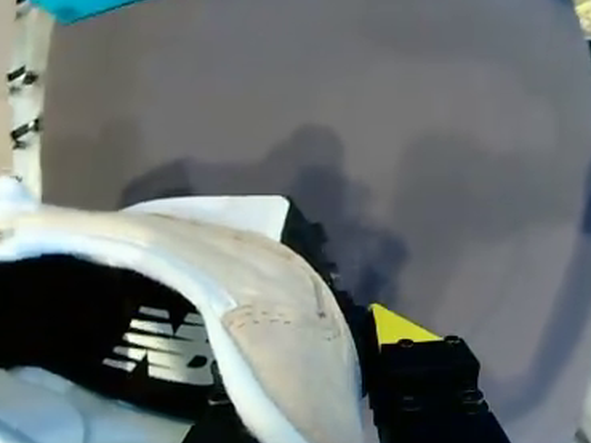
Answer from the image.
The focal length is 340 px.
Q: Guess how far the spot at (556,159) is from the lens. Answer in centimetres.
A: 40.3
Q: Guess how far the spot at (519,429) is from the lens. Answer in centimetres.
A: 45.8
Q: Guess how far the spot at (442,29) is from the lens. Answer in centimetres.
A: 39.6
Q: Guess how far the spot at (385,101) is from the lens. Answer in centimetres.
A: 41.5
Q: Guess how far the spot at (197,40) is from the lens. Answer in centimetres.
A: 42.3
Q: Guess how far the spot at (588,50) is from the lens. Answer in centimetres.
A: 37.2
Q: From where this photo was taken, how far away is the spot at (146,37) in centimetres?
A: 42.7
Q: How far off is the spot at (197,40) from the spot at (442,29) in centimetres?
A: 35.8
